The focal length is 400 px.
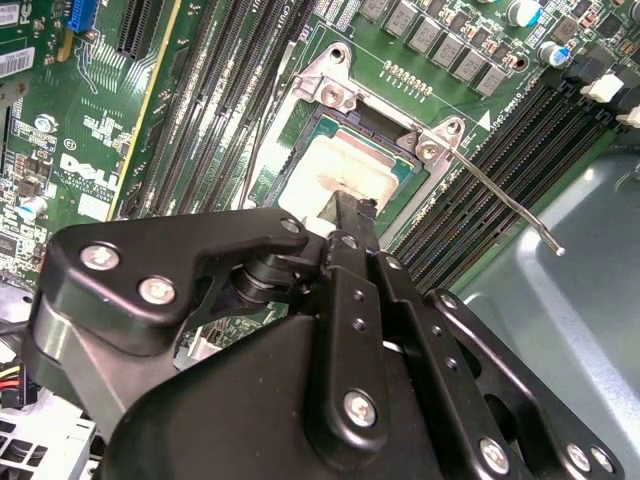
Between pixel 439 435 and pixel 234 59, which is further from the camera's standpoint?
pixel 234 59

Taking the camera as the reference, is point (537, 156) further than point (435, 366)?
Yes

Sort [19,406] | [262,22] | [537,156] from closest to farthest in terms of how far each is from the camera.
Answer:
1. [262,22]
2. [537,156]
3. [19,406]

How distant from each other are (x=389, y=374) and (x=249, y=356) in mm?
32

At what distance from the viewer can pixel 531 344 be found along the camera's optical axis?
6.43 inches

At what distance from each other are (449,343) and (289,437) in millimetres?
49

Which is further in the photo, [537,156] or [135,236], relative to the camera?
[537,156]

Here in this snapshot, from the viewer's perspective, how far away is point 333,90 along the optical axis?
150 millimetres

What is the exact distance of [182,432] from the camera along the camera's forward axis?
0.05m

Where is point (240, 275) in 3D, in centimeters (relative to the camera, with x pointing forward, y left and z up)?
(10.9, 2.2, -1.0)

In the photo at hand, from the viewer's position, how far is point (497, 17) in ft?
0.46

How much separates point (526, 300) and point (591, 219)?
44 mm

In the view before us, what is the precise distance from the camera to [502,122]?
0.531 feet

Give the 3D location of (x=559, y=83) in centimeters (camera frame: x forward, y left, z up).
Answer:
(14.0, -8.6, 5.5)

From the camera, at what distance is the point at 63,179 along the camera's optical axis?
0.588 feet

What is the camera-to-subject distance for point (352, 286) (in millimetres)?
97

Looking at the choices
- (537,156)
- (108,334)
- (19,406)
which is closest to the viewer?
(108,334)

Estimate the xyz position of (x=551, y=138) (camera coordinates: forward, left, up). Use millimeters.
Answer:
(163, -97, 41)

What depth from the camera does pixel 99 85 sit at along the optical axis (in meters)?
0.15

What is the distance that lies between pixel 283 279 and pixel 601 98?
12.8 centimetres

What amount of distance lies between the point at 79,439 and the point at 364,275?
22.6 cm

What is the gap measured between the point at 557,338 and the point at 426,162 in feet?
0.29

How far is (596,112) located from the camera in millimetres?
144
